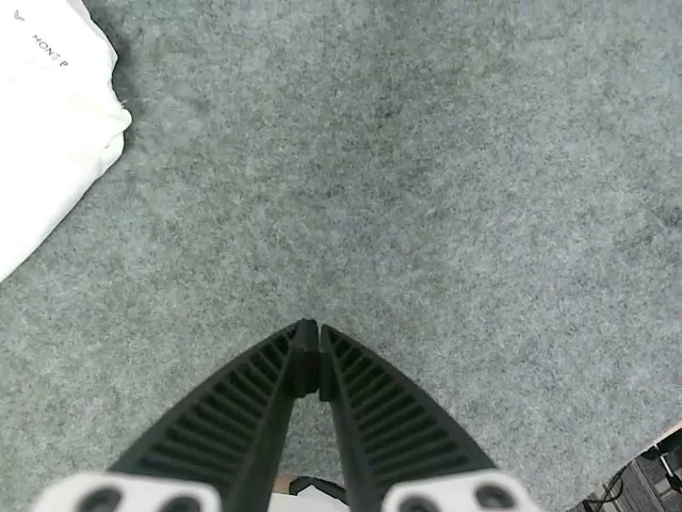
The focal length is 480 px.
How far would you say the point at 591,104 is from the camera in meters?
0.27

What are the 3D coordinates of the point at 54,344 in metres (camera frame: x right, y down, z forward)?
(-0.158, 0.047, 0.257)

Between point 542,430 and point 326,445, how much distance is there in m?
0.12

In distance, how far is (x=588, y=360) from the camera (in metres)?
0.27

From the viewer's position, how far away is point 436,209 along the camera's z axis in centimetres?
26.8

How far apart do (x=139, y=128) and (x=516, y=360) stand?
0.793 feet

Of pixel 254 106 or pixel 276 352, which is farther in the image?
pixel 254 106

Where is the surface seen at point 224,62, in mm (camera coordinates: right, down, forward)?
(-69, -106, 264)

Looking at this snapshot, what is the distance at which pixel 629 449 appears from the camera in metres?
0.27

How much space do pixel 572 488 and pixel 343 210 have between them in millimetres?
197

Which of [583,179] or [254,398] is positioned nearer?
[254,398]

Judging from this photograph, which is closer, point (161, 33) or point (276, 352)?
point (276, 352)

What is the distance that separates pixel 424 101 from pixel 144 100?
0.502 ft

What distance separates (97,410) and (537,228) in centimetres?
25.9

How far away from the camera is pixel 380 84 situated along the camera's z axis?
26.8cm

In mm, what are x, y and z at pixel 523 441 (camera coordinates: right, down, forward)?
(94, 101, 264)

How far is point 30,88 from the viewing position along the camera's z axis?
9.87 inches

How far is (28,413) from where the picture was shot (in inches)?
10.05

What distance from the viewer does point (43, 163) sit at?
0.26 meters

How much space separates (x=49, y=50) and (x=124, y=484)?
251 mm

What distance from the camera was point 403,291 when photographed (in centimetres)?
26.5
